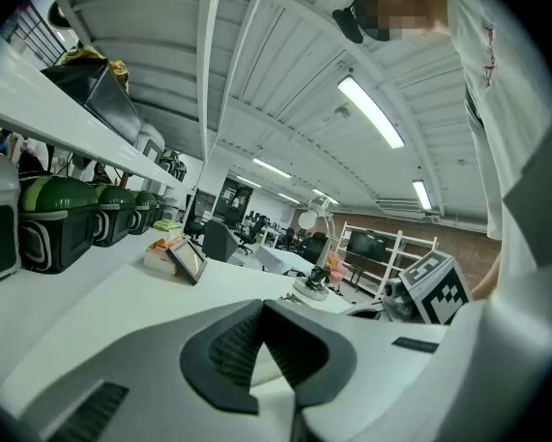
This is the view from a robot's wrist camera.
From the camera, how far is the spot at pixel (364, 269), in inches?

155.3 inches

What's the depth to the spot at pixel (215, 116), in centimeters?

124.1 centimeters

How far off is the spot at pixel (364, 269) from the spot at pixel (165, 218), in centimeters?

487.4 centimeters

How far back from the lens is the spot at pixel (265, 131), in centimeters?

294.2 centimeters

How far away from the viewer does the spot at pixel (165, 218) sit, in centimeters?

114.4 centimeters

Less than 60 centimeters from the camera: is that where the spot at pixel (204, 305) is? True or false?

true

